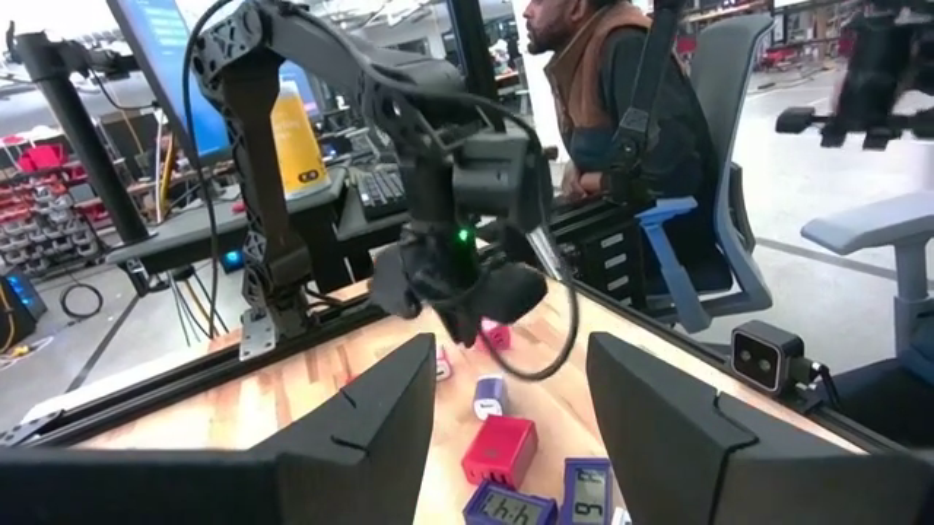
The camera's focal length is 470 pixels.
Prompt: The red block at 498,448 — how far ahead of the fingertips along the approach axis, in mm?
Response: ~212 mm

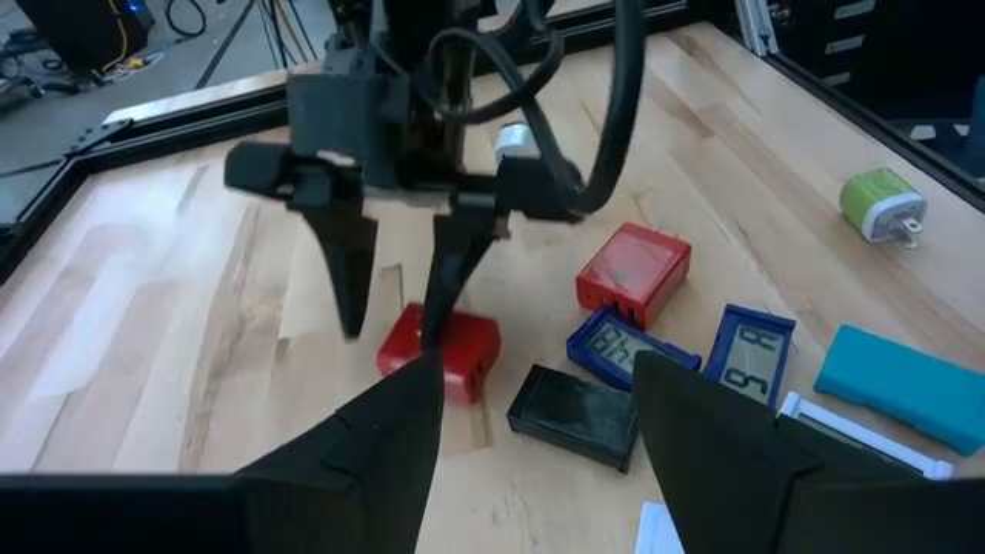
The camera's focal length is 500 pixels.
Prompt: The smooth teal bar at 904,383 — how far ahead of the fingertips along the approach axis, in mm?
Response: ~99 mm

